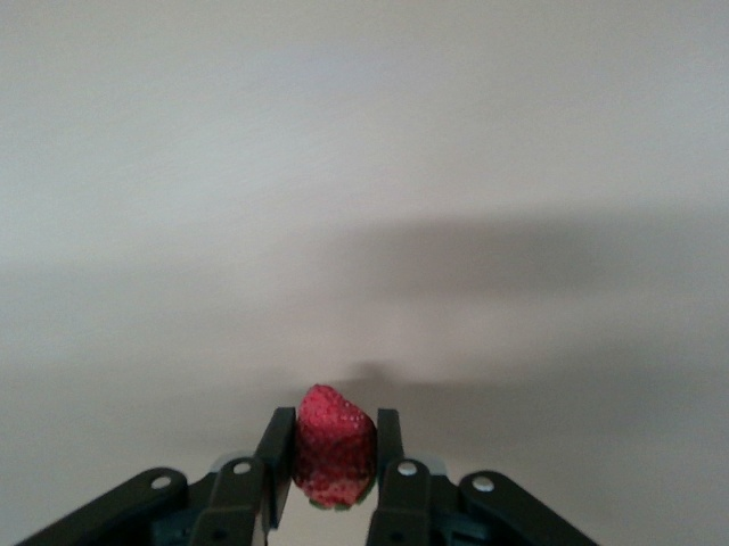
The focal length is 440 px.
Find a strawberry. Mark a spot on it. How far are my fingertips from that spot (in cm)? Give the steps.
Where the fingertips would meet: pixel (338, 435), depth ≈ 16.4 cm
Strawberry: pixel (335, 460), depth ≈ 13.0 cm
Ahead = object depth − fingertip depth = 13.0 − 16.4 = -3.4 cm
Right of the fingertips ≈ 0.1 cm
Down from the fingertips ≈ -0.5 cm
Distance = √(ahead² + right² + down²) = √((-3.4)² + 0.1² + (-0.5)²) = 3.4 cm
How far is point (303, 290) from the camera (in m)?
0.180
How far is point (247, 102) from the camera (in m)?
0.169
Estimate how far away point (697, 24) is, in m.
0.150
